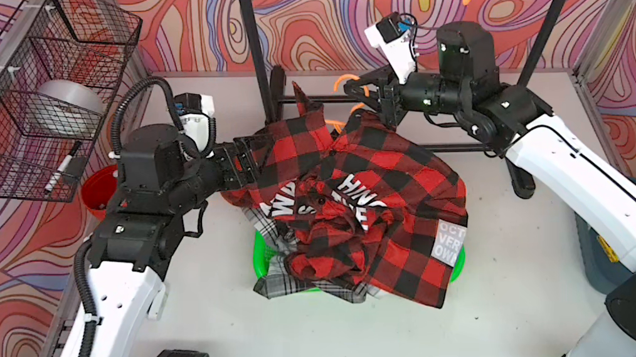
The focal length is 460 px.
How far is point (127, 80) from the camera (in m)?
1.209
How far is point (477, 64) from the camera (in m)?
0.558
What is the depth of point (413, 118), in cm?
66.5
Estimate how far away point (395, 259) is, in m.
0.750
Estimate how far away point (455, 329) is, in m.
0.832
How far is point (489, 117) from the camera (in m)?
0.549
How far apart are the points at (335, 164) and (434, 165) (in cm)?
16.1
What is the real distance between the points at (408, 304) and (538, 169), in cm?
35.2
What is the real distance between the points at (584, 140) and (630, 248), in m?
0.706
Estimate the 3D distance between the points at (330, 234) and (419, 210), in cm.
17.1
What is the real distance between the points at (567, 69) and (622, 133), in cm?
24.2
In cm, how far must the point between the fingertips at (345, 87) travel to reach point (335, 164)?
13.4
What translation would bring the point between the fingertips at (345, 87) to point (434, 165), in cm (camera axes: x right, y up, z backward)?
14.0, -12.1, -0.7
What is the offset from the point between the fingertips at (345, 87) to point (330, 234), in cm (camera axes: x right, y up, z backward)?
-2.3, -23.5, -3.2
